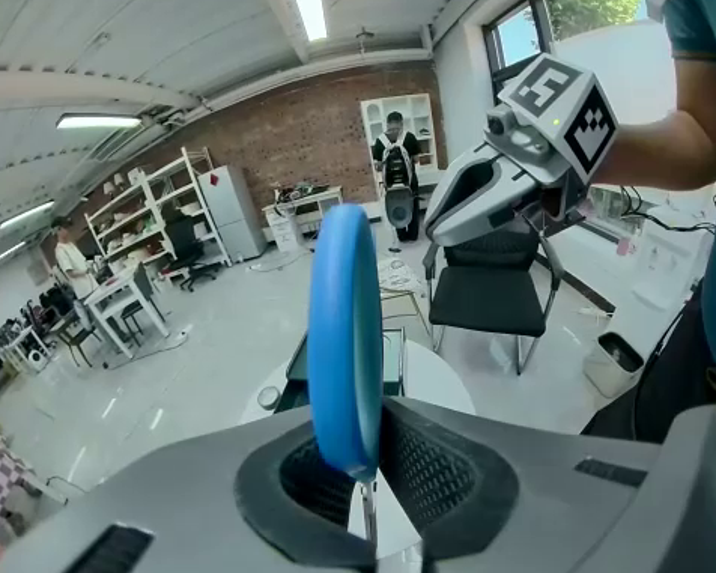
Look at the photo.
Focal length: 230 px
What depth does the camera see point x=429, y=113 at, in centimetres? Approximately 307cm.
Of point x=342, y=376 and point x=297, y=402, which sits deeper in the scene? The farther one is point x=297, y=402.
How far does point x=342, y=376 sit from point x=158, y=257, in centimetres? Around 572cm, point to point.
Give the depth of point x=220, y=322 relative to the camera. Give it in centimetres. Roughly 231cm from the viewpoint.
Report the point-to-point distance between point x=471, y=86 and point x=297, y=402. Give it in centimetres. Around 385cm.
